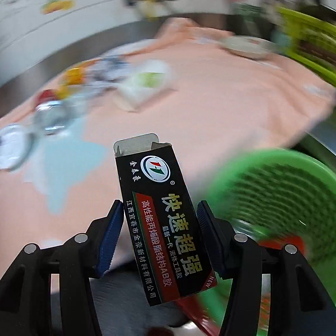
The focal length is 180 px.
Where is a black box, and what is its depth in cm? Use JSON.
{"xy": [164, 223], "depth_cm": 10.3}
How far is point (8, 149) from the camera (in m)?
0.26
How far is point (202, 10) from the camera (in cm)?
50.9
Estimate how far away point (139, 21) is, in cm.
48.2
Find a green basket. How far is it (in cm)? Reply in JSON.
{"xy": [302, 165], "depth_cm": 21.5}
